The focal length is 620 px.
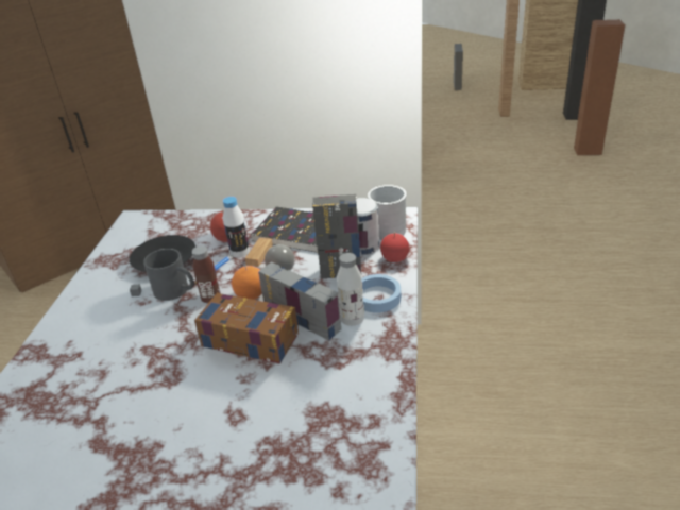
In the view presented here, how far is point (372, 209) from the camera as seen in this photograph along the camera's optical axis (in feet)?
4.43

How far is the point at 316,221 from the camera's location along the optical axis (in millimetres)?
1259

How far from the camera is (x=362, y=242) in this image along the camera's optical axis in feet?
4.53

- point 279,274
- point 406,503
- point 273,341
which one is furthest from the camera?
point 279,274

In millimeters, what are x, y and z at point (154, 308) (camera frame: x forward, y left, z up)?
(1299, 386, -112)

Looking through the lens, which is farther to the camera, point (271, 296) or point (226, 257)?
point (226, 257)

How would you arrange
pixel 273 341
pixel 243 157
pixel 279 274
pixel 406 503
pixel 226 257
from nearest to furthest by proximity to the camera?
pixel 406 503, pixel 273 341, pixel 279 274, pixel 226 257, pixel 243 157

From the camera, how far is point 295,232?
147.0 centimetres

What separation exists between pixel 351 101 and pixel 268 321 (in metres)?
0.86

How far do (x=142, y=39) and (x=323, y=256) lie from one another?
0.90 m

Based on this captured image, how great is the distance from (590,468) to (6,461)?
4.638 ft

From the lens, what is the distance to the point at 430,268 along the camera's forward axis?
2.49m

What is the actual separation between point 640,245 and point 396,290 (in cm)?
167.4

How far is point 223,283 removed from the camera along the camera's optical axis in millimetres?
1355

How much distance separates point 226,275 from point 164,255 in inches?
5.53

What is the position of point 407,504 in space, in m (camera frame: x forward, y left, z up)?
(0.884, -0.096, -0.353)

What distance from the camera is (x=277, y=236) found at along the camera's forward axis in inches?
57.49

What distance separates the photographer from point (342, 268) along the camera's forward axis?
3.768 feet

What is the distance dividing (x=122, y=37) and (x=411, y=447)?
207.8cm

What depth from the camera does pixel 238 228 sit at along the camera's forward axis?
1394mm

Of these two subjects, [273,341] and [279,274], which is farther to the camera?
[279,274]

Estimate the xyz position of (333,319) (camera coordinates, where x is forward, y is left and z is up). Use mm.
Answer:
(1164, 13, -120)
